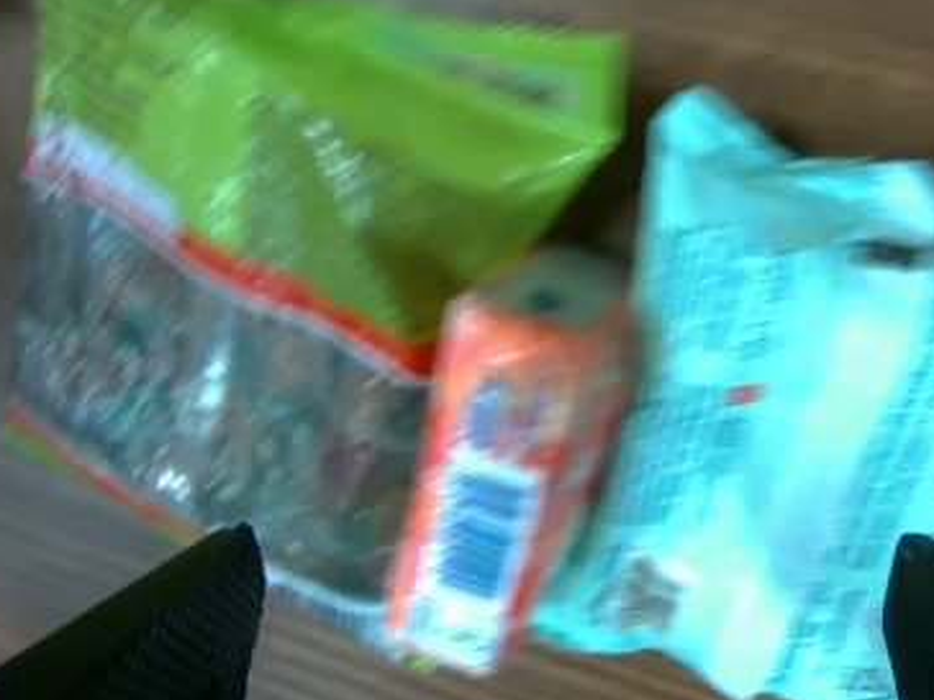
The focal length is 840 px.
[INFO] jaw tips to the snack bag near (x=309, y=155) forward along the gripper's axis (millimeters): 81
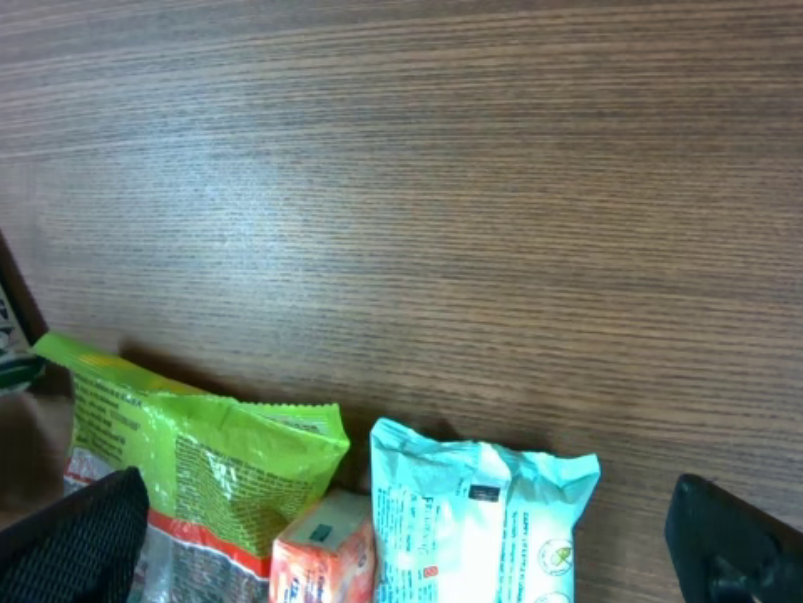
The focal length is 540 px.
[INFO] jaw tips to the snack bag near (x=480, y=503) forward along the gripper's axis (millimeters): 64
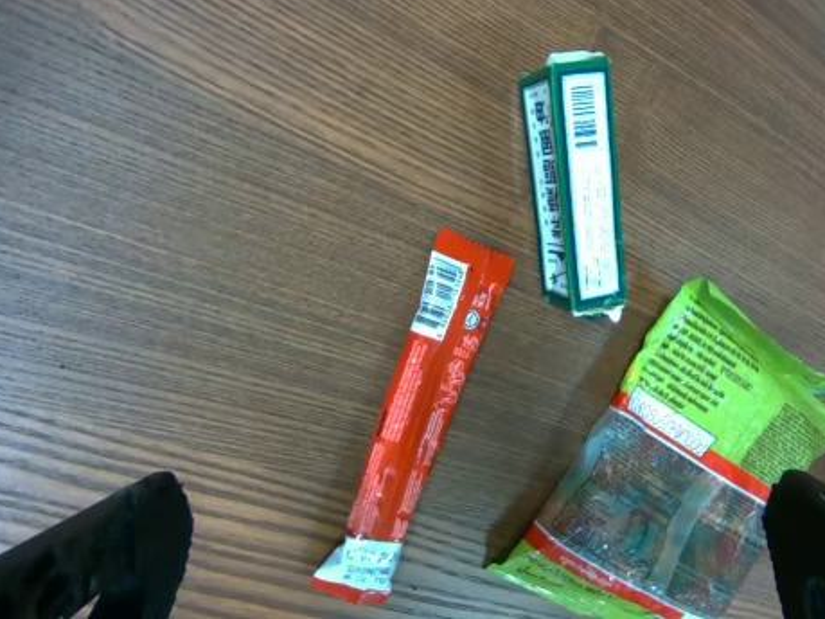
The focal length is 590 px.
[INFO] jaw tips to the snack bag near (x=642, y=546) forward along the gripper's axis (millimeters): 122
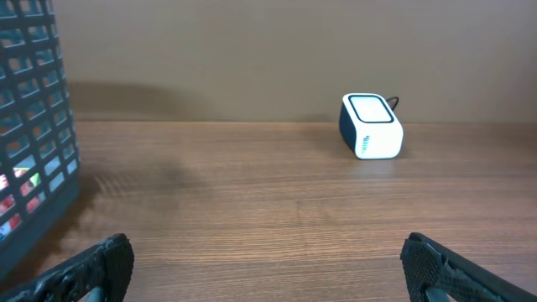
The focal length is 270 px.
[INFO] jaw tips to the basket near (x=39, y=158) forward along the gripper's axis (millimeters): 186
